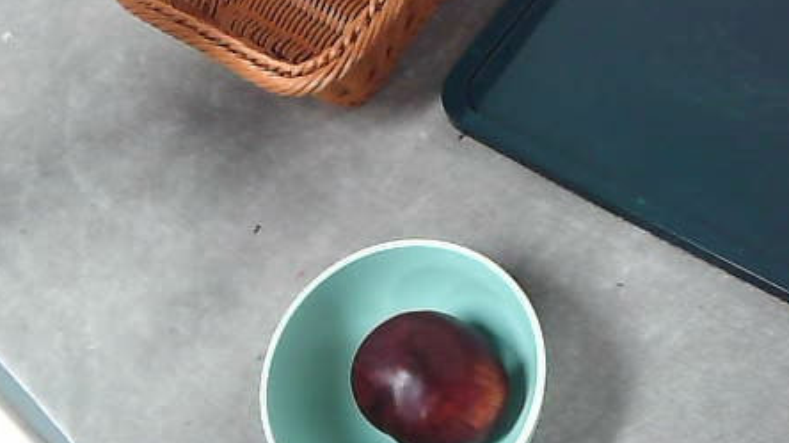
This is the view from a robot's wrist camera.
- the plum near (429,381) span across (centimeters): 6.5
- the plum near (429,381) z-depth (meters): 0.311
